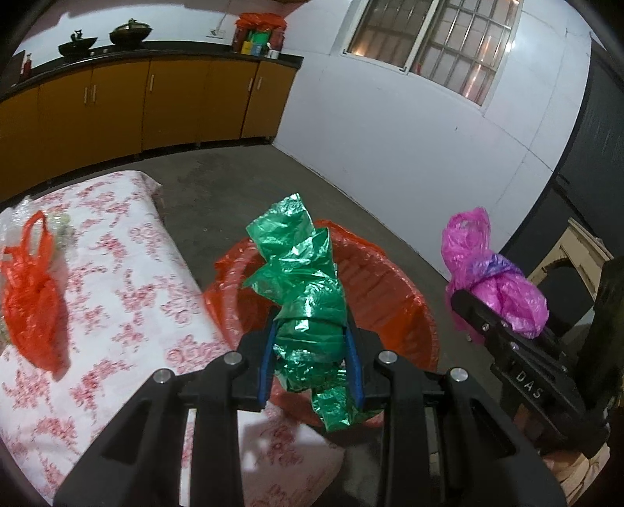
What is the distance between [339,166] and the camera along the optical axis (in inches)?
64.54

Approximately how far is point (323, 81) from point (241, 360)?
191.9 cm

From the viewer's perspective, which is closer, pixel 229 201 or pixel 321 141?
pixel 229 201

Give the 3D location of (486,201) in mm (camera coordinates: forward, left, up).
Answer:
(1024, -955, 295)

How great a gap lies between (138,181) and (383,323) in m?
0.488

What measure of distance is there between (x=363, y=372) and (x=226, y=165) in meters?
1.679

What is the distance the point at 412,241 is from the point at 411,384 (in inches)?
59.89

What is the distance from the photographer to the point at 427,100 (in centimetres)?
105.4

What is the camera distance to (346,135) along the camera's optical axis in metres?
1.514

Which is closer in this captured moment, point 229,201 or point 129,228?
point 129,228

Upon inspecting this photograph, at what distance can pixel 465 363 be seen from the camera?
2.872 feet

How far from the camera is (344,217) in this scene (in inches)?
57.40

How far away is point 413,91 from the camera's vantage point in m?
1.087

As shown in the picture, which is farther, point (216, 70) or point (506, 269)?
point (216, 70)

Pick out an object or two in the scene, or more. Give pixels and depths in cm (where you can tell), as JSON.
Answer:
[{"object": "crumpled green bag", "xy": [301, 289], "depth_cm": 10.9}, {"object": "orange bag", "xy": [33, 293]}, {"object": "orange bin", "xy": [394, 308], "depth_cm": 36.2}]

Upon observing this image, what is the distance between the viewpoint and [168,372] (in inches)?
2.49

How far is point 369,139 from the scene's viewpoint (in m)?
1.407

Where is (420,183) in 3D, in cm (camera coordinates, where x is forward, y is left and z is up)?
(128.5, -65.0, 42.6)
